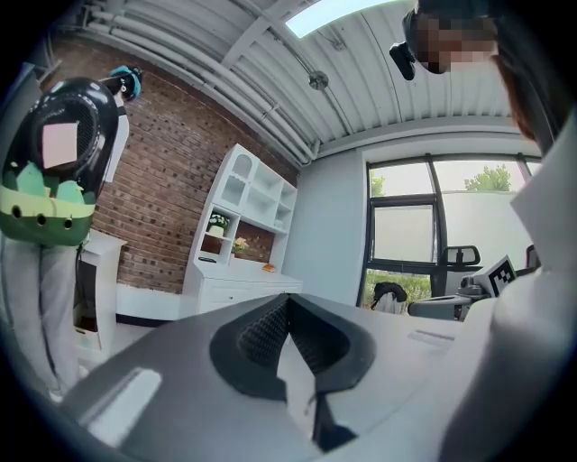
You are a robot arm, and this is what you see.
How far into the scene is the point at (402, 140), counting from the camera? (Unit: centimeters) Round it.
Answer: Its depth is about 133 cm.
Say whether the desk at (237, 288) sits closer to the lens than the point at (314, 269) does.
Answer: yes
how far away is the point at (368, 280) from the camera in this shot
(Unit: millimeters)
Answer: Approximately 1510 mm.
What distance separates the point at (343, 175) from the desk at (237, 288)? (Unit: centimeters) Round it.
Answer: That's roughly 191 cm.
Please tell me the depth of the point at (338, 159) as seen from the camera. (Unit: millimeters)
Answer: Somewhere near 1973 mm.
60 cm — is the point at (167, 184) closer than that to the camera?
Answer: no
